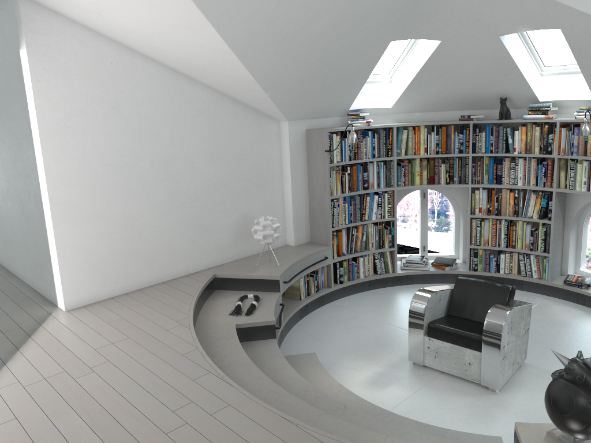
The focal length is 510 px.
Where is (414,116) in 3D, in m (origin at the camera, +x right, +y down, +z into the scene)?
(1.51, -1.14, 6.50)

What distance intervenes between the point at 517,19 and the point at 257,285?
3.55 meters

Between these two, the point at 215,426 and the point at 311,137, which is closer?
the point at 215,426

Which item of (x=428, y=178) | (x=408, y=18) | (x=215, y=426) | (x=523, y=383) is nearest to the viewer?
(x=215, y=426)

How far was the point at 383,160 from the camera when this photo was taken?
6.19m

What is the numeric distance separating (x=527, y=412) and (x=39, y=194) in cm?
433

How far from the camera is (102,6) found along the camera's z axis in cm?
375

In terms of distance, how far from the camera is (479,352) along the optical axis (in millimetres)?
4174

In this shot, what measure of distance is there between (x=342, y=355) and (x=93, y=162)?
113 inches

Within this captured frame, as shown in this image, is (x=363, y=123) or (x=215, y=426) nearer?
(x=215, y=426)

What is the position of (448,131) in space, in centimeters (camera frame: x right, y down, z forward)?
(185, -90, 621)

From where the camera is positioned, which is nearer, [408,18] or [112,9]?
[112,9]

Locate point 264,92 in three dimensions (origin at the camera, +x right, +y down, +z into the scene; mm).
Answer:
(-301, -1089, 4902)

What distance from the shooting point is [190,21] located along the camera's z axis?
142 inches

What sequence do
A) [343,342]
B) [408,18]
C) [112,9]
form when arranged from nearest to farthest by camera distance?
1. [112,9]
2. [408,18]
3. [343,342]

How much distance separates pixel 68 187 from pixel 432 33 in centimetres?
371

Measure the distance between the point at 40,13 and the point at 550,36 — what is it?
17399 mm

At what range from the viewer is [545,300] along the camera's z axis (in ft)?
19.3

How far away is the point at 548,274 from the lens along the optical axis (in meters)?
6.00

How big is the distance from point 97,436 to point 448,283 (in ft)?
16.0

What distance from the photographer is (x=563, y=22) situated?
4.53m

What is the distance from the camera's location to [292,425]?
9.01ft

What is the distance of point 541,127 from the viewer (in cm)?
580
